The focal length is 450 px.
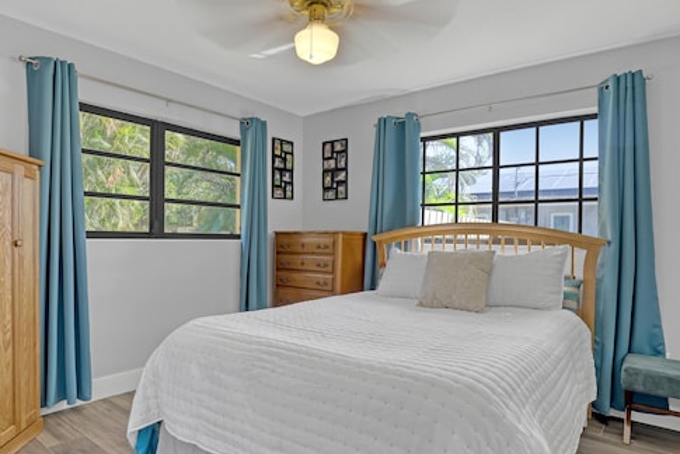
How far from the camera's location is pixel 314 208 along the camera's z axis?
4.62 metres

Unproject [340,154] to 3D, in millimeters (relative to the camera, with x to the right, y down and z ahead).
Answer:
(-11, -706, 4429)

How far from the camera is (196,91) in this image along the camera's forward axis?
365 centimetres

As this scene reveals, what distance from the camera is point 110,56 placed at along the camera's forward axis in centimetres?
305

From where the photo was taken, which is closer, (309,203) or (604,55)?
(604,55)

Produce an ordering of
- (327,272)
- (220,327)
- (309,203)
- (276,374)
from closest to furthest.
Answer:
(276,374)
(220,327)
(327,272)
(309,203)

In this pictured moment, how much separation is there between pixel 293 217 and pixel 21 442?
9.69ft

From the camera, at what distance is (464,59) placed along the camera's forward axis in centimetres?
328

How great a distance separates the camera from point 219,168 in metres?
3.91

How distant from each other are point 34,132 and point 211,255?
1.63m

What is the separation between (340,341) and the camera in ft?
5.83

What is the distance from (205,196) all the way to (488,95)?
245 centimetres

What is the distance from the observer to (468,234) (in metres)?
3.48

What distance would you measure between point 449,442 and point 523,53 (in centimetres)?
284

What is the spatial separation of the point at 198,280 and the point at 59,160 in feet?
4.78

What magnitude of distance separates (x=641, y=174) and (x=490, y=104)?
1.15 meters

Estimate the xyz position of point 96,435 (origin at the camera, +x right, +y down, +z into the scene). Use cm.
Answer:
(-140, 120, 242)

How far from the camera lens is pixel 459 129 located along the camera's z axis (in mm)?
3806

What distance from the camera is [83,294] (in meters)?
2.74

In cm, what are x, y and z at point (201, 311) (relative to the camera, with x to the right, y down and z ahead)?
(-118, 72, 369)

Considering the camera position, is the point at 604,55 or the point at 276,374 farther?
the point at 604,55

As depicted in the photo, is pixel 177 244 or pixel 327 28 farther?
pixel 177 244

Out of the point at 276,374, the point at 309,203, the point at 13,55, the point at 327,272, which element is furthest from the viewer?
the point at 309,203
